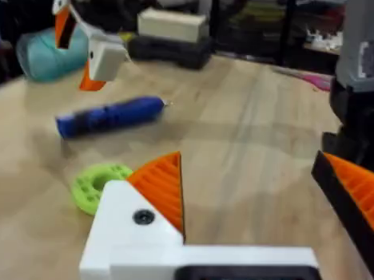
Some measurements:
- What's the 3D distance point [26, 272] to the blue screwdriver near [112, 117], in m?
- roughly 0.289 m
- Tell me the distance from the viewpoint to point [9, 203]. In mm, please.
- roughly 382 mm
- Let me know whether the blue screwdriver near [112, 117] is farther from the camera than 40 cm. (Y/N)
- Y
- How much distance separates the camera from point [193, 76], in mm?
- roughly 801 mm
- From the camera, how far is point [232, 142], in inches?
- roughly 21.2 in
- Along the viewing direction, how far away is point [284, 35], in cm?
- roughly 151.1 cm
